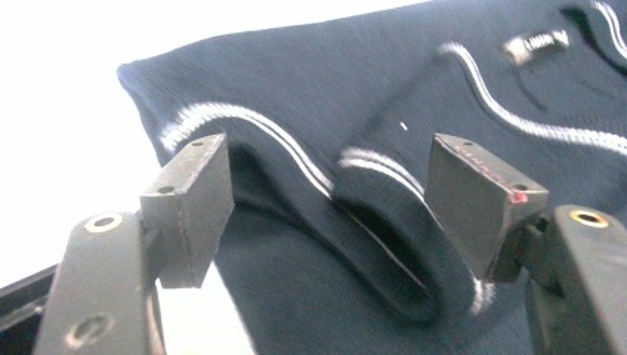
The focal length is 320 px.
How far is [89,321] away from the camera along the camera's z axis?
5.0 cm

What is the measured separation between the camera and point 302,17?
0.236 m

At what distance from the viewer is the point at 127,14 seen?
0.208m

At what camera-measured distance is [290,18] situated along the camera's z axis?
23.3cm

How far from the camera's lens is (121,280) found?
0.188 ft

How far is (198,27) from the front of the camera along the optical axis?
210mm

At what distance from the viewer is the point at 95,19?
0.201 metres

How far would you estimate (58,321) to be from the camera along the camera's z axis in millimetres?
50

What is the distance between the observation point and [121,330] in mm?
48
